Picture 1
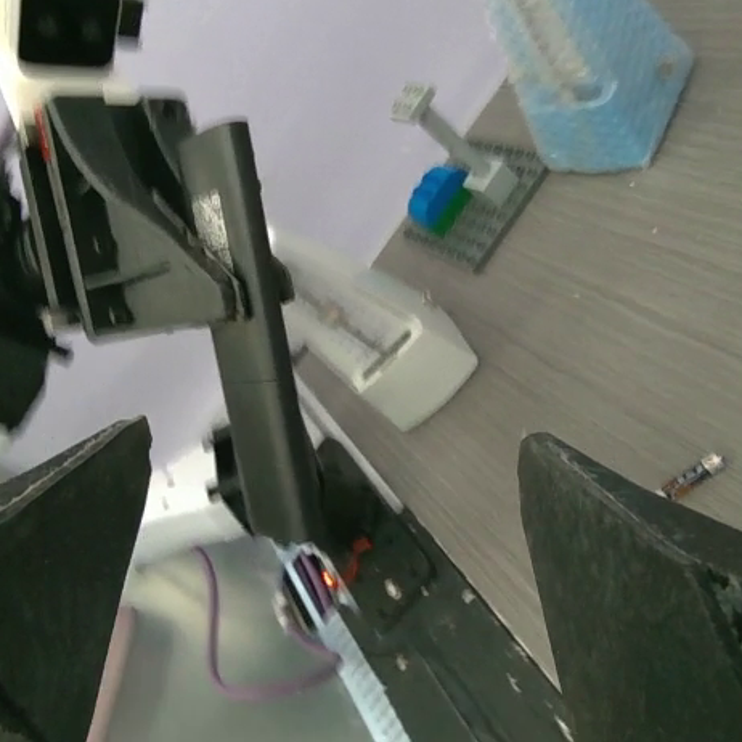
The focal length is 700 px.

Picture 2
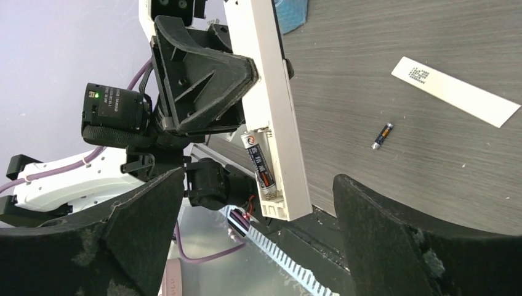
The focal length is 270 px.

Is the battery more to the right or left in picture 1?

right

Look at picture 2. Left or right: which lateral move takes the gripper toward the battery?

right

